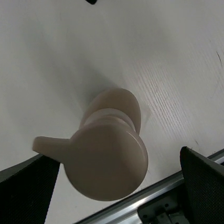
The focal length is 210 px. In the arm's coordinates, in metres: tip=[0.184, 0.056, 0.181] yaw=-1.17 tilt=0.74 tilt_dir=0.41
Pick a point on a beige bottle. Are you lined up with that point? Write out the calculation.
Beige bottle: at (104, 170)
Where the gripper would land, going straight down: (120, 150)
Error right in the picture ≈ -0.009 m
Error up in the picture ≈ -0.001 m
Picture right, in the arm's axes = (cos(yaw), sin(yaw)) = (cos(-1.17), sin(-1.17)) = (0.390, -0.921)
Picture up, in the arm's axes = (-sin(yaw), cos(yaw)) = (0.921, 0.390)
Move = error right × picture right + error up × picture up = -0.009 × (0.390, -0.921) + (-0.001) × (0.921, 0.390) = (-0.004, 0.008) m
Goal = tip + move = (0.184, 0.056) + (-0.004, 0.008) = (0.180, 0.064) m
Distance to move = √((-0.004)² + 0.008²) = 0.009 m
Lined up (within 0.02 m)? 0.009 < 0.02, so yes
